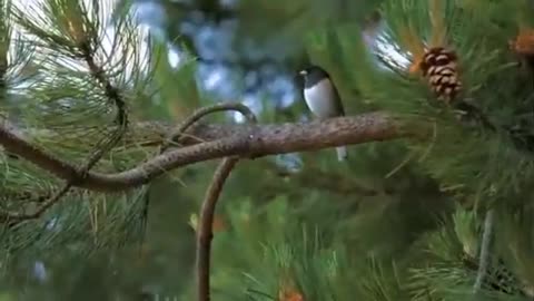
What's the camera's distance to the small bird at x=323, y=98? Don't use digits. Two hundred fifty centimetres.
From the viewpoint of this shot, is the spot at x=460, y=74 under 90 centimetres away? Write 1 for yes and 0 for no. 0
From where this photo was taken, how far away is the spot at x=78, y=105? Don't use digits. Two hundred centimetres.
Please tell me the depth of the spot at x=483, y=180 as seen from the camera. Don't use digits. Two hundred seven centimetres.
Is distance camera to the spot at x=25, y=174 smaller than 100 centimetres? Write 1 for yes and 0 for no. 0
